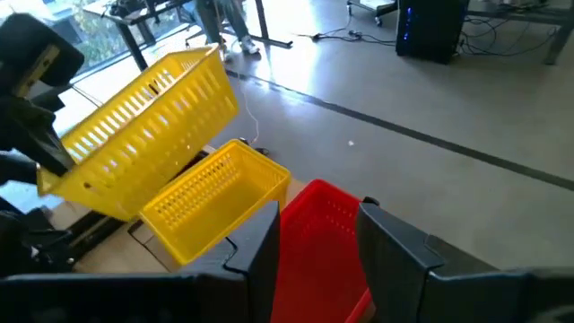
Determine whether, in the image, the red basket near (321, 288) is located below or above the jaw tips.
below
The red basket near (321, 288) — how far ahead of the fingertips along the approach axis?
14.7 centimeters
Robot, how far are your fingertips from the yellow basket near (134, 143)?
22.8 centimeters
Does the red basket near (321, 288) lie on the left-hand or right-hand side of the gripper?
right
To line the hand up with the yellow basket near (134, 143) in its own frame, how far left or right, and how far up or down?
15.7 centimeters to the left, 2.2 centimeters down
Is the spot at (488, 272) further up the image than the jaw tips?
no
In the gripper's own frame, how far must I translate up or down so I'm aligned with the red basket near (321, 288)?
18.0 centimeters down
